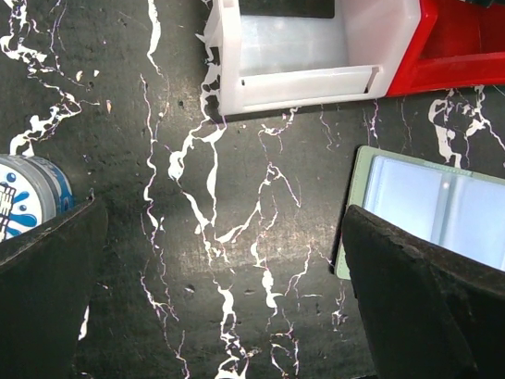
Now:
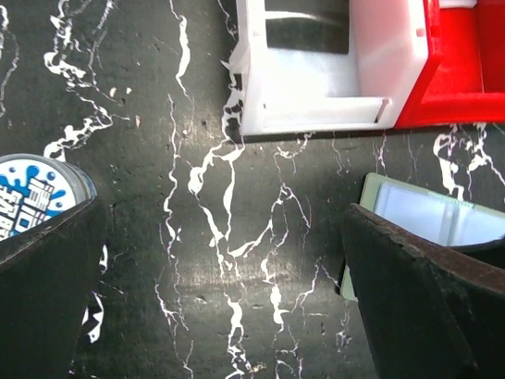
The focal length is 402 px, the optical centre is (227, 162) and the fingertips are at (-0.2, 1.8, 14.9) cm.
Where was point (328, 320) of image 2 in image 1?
[323, 300]
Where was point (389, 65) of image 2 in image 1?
[379, 28]
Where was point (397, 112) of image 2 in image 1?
[388, 80]
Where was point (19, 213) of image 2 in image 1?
out of view
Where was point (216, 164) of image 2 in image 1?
[197, 146]
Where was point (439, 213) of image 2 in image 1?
[436, 184]
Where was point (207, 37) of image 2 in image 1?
[178, 8]
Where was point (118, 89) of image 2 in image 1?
[85, 72]
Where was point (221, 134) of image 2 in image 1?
[200, 114]
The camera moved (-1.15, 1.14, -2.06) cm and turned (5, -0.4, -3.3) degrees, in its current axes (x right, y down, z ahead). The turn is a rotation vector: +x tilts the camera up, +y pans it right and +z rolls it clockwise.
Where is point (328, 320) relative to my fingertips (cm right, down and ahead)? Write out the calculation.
Same point in image 1: (323, 300)
Lens distortion: small
With the camera's turn undone = (323, 300) rotated by (-5, 0.4, 3.3) degrees = (320, 346)
Shift in y = 346 - 320 = 26 px
Pixels from centre = 346 - 162 = 184 px
Depth = (focal length * move down - pixels from centre * move ahead) / shift = (402 * 1.14 - 184 * (-2.06)) / 26 = (458.28 - (-379.04)) / 26 = 837.32 / 26 = 32.2 cm
Right of the camera = (x - centre x) * depth / focal length = (328 - 227) * 32.2 / 402 = 8.1 cm
Down from the camera = (y - centre y) * depth / focal length = (320 - 162) * 32.2 / 402 = 12.7 cm
Offset = (right, down, depth) - fingertips = (8.1, 12.7, 32.2) - (-0.2, 1.8, 14.9) = (8.3, 10.9, 17.3) cm
Would the fingertips close on that exact spot? no
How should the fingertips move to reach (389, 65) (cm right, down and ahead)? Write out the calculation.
Same point in image 1: (379, 28)
Lens distortion: small
With the camera's turn undone = (379, 28) rotated by (-5, 0.4, 3.3) degrees = (385, 74)
Shift in y = 74 - 65 = 9 px, too small to triangulate
Estimated depth: about 29.3 cm
Right of the camera = (x - centre x) * depth / focal length = (389 - 227) * 29.3 / 402 = 11.8 cm
Down from the camera = (y - centre y) * depth / focal length = (65 - 162) * 29.3 / 402 = -7.1 cm
Offset = (right, down, depth) - fingertips = (11.8, -7.1, 29.3) - (-0.2, 1.8, 14.9) = (12.0, -8.9, 14.4) cm
Would the fingertips close on that exact spot? no
